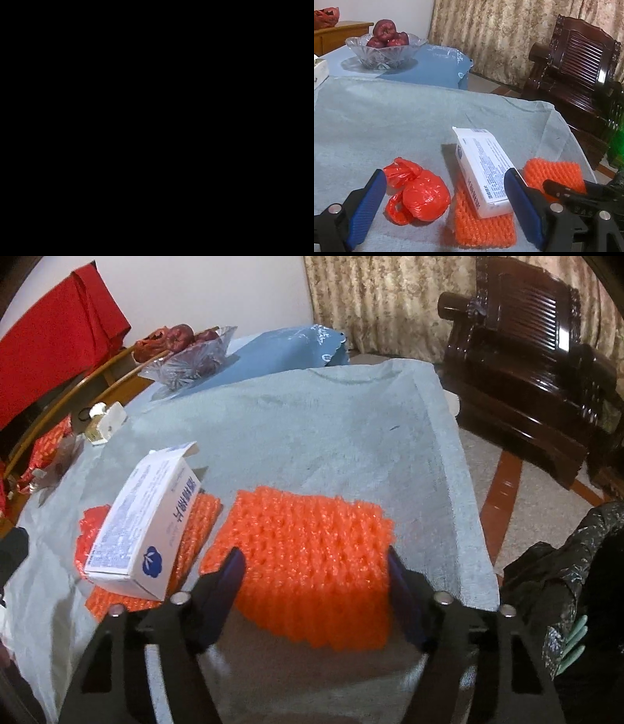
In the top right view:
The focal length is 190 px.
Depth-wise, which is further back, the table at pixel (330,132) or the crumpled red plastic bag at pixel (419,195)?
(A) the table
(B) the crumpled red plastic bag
(A)
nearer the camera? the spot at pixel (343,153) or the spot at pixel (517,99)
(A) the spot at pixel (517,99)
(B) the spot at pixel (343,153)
(B)
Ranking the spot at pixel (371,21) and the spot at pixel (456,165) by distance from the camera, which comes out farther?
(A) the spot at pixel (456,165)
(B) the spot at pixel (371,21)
(B)
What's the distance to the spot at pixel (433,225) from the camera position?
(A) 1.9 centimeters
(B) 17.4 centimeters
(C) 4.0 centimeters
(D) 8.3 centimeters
(B)
